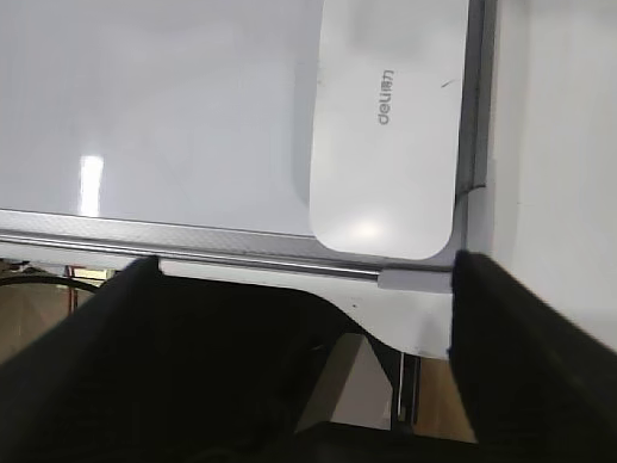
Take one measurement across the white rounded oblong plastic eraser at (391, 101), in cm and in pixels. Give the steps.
Physical span ≈ 6.1 cm
Edges: (316, 96), (460, 107)
Span in pixels = √((460 - 316)² + (107 - 96)²) = 144 px
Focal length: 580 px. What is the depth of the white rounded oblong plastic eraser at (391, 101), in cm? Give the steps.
Depth = focal length · physical span / span in pixels = 580 · 6.1 / 144 = 24.6 cm
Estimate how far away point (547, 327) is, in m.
0.089
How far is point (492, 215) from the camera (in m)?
0.274
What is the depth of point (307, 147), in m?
0.286
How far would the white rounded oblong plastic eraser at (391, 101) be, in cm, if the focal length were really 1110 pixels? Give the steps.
Depth = focal length · physical span / span in pixels = 1110 · 6.1 / 144 = 47.0 cm
